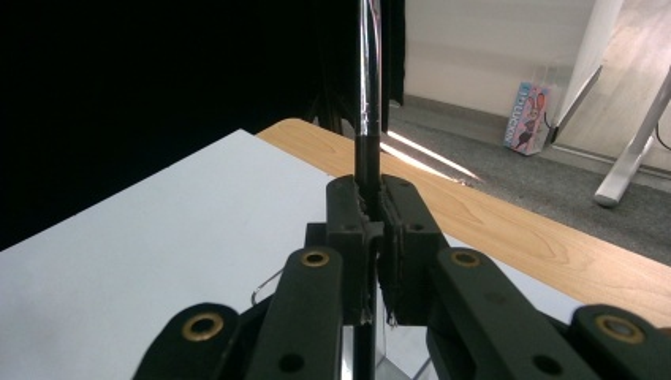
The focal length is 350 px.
Of the spot at pixel (477, 106) and the spot at pixel (168, 317), the camera is farther from the spot at pixel (477, 106).
The white desk leg near (632, 149) has a depth from the camera of 131 cm.
The 3D distance between the spot at pixel (603, 198) and the small colourful carton near (529, 117) comes to 40 cm.
The direct distance between the white desk leg near (632, 149) and the spot at pixel (529, 322) works out to 168 cm.
